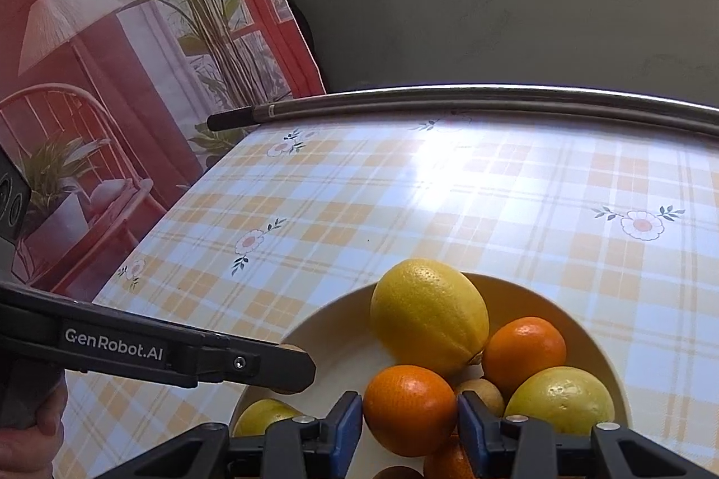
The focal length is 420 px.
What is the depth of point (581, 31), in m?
1.042
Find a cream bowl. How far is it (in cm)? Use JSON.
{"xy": [332, 342], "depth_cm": 24.1}
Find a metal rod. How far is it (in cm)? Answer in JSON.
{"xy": [522, 96], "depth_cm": 37.1}
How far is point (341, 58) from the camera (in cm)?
151.1
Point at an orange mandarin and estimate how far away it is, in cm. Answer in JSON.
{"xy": [410, 409], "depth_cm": 13.1}
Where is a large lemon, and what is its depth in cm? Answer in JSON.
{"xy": [430, 314], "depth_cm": 18.6}
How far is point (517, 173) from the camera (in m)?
0.322
